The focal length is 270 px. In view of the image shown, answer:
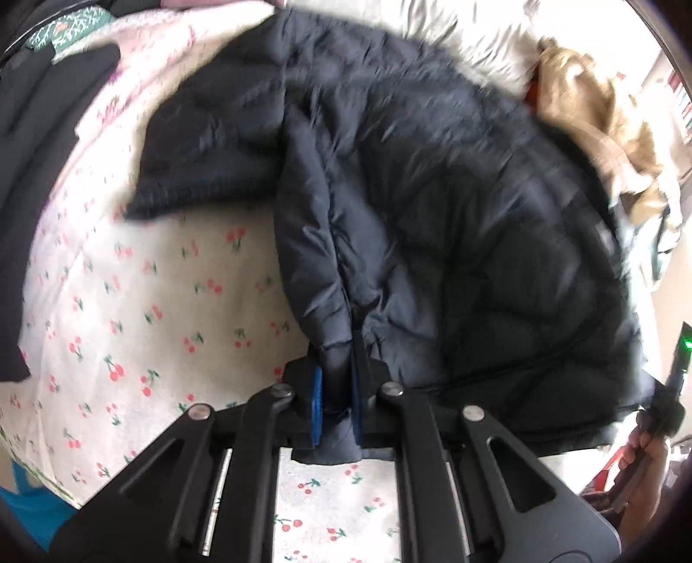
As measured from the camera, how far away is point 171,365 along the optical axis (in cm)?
14.5

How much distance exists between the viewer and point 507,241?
16.3 cm

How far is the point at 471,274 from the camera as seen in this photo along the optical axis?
0.571 ft

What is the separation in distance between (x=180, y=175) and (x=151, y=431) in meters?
0.19

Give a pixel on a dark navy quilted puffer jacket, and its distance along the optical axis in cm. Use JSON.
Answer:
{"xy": [454, 225], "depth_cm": 18.5}

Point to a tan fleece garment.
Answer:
[606,130]

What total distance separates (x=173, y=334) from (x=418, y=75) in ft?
1.56

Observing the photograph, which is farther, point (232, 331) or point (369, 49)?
point (369, 49)

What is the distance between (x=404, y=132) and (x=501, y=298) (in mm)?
177

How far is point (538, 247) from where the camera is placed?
15.2cm

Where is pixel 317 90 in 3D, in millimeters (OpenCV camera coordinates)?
(-20, -197, 232)

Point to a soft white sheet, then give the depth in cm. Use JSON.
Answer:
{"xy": [130, 303], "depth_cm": 14.9}

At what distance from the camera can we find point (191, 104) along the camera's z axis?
19.1 cm

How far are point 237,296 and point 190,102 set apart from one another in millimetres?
200

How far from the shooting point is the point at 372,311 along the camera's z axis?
157mm

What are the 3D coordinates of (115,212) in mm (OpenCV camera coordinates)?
(-189, -55, 165)

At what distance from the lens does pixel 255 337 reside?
16.9 cm

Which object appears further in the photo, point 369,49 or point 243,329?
point 369,49

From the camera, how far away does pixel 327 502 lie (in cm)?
13.2

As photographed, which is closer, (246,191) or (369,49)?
(246,191)
